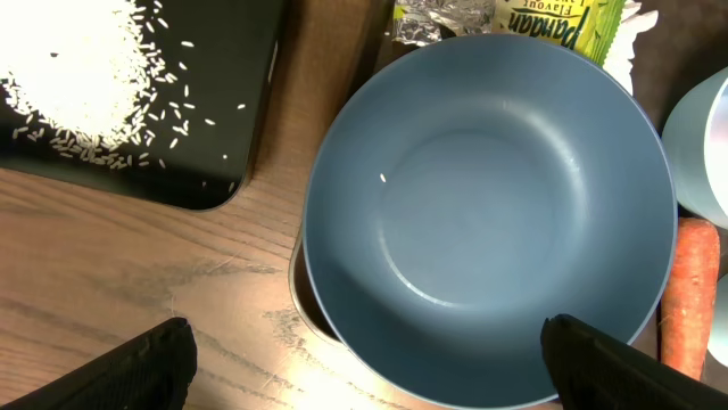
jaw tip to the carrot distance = 24.2 cm
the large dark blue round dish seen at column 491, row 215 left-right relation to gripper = right
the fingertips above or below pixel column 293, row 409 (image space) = above
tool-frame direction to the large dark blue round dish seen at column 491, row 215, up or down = down
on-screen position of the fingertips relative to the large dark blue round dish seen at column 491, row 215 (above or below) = below
